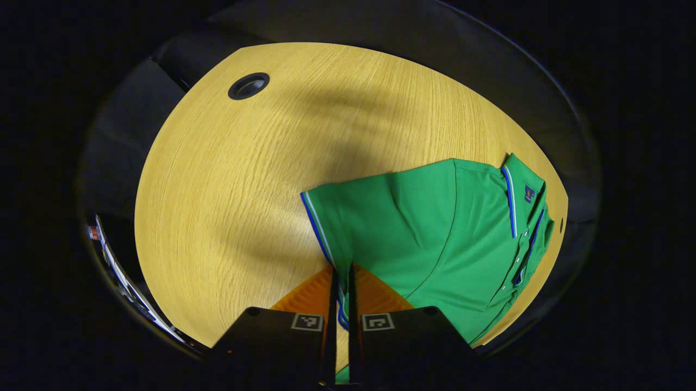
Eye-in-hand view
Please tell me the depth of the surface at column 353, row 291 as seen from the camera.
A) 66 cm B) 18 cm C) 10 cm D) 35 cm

C

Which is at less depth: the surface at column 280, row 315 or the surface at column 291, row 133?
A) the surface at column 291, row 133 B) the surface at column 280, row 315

B

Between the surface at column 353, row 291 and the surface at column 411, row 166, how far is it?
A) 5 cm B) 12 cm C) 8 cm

B

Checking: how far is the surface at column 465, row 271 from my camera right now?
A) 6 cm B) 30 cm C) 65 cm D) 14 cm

D

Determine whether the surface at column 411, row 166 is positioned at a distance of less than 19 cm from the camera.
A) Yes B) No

A

